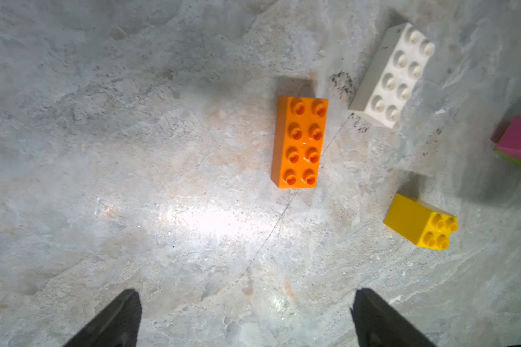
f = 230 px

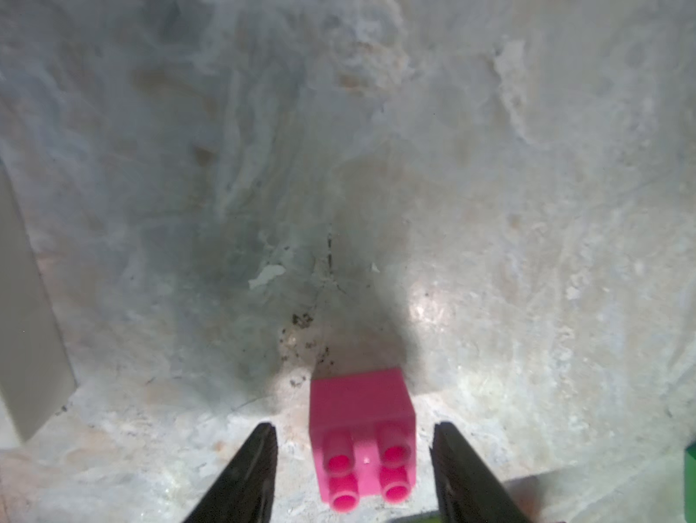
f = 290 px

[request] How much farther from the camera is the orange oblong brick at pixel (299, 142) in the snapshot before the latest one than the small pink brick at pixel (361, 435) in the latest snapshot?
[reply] 3.0 inches.
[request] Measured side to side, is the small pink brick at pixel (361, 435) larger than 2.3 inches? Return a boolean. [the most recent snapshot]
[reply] False
